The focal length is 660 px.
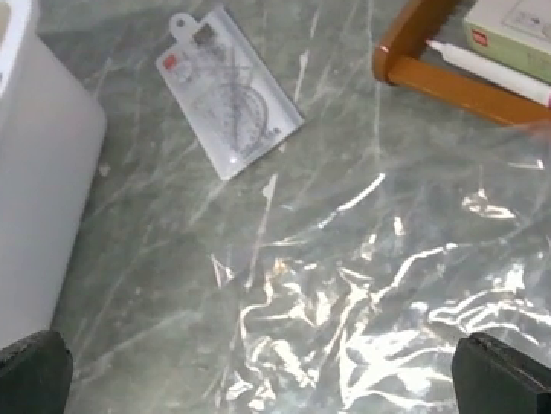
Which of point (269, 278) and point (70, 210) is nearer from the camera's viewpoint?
point (269, 278)

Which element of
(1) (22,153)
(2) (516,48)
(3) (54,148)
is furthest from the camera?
(3) (54,148)

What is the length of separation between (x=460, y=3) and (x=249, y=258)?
9.86 inches

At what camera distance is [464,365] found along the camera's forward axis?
13.9cm

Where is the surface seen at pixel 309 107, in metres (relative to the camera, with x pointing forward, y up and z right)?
(0.546, 0.079, 0.027)

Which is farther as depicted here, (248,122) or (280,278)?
(248,122)

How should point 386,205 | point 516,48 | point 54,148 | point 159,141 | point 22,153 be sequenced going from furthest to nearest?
point 159,141 → point 54,148 → point 22,153 → point 386,205 → point 516,48

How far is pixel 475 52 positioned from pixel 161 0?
348 mm

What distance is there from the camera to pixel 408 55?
499 mm

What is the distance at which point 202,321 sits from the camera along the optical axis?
0.499 m

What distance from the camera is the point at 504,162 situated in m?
0.452

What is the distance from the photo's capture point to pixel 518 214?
43.2 centimetres

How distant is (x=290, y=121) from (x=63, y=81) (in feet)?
0.627

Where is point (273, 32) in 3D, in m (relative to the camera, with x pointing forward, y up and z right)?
(0.599, 0.152, -0.001)

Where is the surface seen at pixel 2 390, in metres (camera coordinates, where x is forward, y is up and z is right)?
(0.115, -0.032, -0.048)

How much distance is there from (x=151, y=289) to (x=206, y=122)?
0.152 meters

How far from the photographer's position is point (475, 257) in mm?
432

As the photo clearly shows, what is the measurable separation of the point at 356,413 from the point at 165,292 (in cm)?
18.8

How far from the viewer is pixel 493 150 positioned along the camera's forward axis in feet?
1.508

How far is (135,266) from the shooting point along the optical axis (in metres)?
0.550

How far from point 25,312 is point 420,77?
0.349 m

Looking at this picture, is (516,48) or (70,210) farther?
(70,210)

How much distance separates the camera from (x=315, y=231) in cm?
49.2
